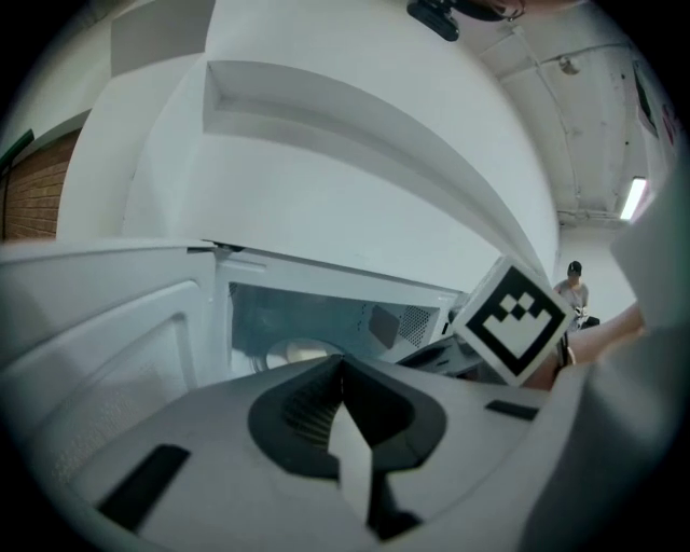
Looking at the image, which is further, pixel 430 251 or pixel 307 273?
pixel 430 251

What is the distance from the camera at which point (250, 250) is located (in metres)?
0.13

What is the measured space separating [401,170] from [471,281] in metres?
0.73

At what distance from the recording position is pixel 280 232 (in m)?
0.45

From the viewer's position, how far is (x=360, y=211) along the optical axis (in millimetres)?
514

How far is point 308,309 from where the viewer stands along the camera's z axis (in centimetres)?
42.7

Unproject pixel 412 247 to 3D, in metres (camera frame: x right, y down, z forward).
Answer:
(0.266, -0.115, 0.608)

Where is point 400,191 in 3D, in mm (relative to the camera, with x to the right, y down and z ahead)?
(208, -318, 549)

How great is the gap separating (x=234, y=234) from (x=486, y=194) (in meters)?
1.05

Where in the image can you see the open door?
(107, 356)

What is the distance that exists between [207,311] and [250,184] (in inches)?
17.21

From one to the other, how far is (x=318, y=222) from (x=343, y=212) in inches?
3.40

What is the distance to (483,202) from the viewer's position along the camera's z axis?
2.173 feet

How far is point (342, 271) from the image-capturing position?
0.526ft

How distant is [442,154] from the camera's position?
463 millimetres

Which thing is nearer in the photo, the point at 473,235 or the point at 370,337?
the point at 370,337

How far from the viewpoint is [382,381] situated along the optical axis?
0.07 m

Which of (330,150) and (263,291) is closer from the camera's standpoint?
(263,291)
